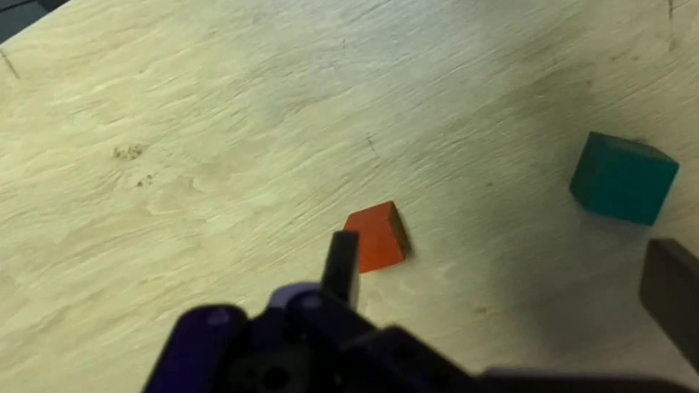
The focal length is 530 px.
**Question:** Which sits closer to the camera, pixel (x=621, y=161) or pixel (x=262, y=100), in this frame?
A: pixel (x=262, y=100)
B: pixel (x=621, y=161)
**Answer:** B

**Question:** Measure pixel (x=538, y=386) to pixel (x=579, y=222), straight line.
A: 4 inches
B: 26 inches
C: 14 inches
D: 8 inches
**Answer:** C

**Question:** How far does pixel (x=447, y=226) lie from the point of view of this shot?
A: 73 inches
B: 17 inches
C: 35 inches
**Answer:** B

